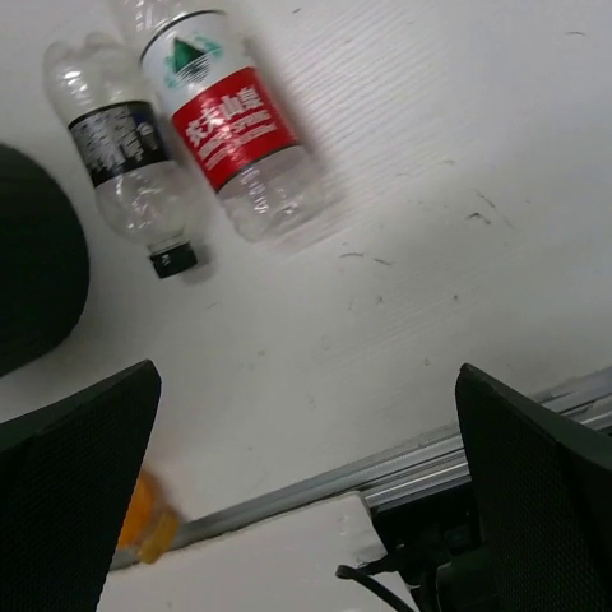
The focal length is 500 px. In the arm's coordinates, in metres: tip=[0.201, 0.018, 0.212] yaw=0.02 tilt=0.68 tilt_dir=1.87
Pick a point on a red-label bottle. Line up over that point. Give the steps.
Red-label bottle: at (226, 115)
Spot straight below the gripper: (382, 269)
Error right in the picture ≈ -0.085 m
Error up in the picture ≈ 0.093 m
Picture right, in the arm's axes = (cos(yaw), sin(yaw)) = (cos(0.02), sin(0.02)) = (1.000, 0.020)
Picture up, in the arm's axes = (-sin(yaw), cos(yaw)) = (-0.020, 1.000)
Move = error right · picture right + error up · picture up = -0.085 · (1.000, 0.020) + 0.093 · (-0.020, 1.000) = (-0.087, 0.091) m
Target = tip + move = (0.201, 0.018) + (-0.087, 0.091) = (0.114, 0.109) m
Distance to move = √((-0.087)² + 0.091²) = 0.126 m
Lined up before moving (within 0.02 m)? 0.126 ≥ 0.02, so no
